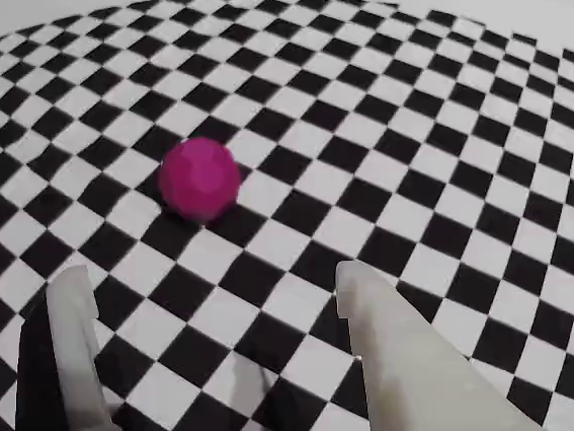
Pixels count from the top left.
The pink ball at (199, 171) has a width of 3 cm.
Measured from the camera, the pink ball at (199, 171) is 21 cm away.
